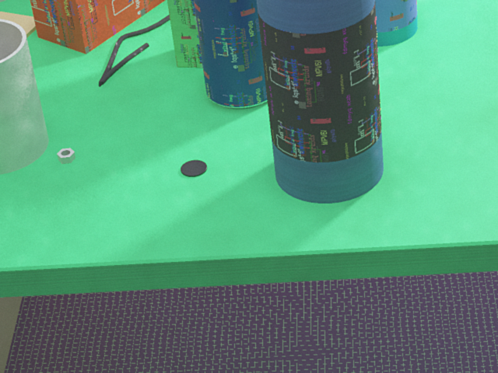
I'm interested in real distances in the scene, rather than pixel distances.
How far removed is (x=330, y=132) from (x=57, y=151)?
0.26 metres

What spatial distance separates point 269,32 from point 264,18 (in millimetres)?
11

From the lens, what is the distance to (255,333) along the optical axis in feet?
6.64

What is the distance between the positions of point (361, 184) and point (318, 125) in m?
0.07

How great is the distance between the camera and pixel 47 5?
1.35m

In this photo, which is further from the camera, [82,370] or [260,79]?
[82,370]

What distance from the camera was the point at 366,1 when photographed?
1.05 metres

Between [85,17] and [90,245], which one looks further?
[85,17]

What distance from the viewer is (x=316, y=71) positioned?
1060 mm

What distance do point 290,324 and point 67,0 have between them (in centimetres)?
82.6

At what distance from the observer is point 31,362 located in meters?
2.02

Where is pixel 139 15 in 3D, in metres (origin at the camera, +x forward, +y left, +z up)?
(1.399, 0.106, 0.166)

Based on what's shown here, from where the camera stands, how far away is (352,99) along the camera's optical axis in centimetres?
108.2

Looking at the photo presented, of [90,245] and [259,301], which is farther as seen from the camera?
[259,301]

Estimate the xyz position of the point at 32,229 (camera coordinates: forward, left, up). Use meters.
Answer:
(1.143, 0.172, -0.034)

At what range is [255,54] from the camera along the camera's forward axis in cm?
122.1

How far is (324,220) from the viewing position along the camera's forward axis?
1.12 m
